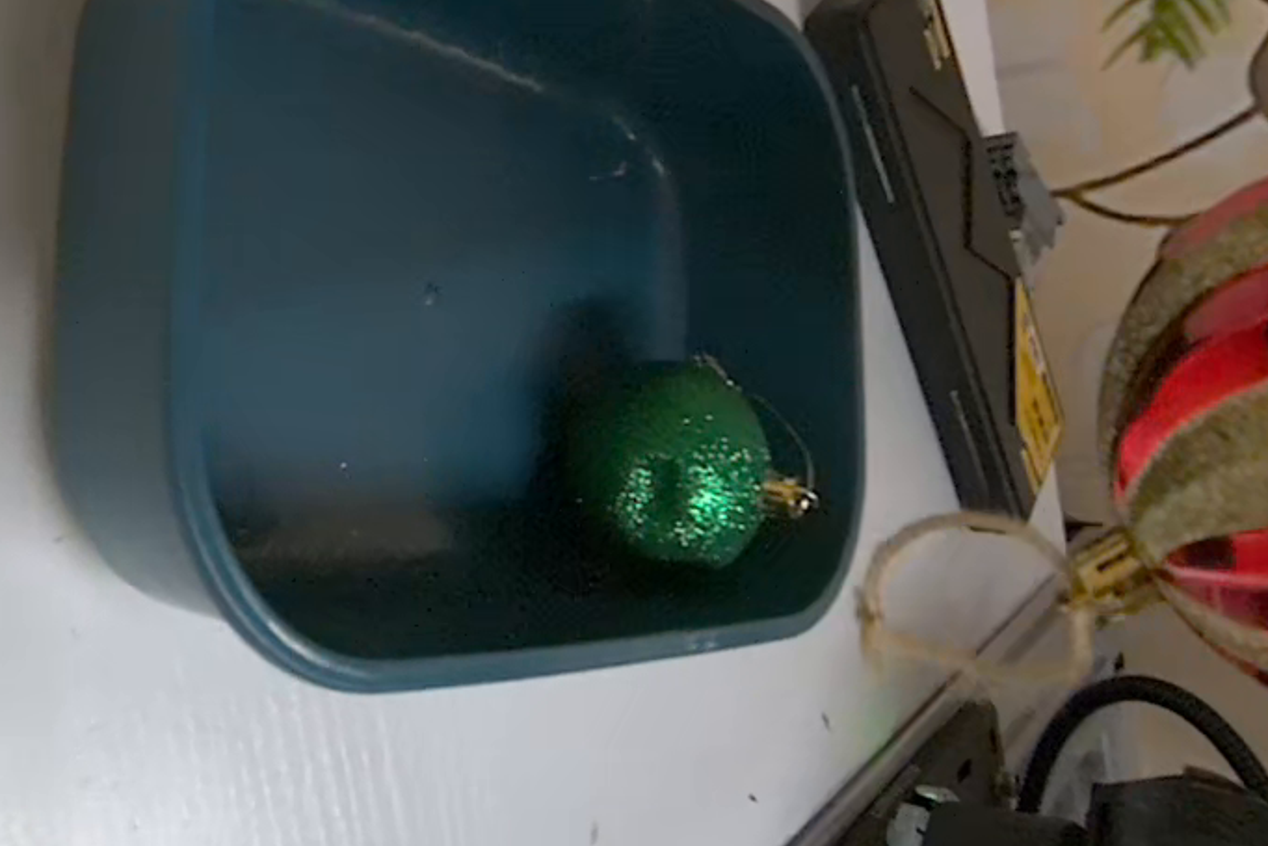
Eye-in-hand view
The true width of the green ornament at (x=675, y=478) is 2 inches.
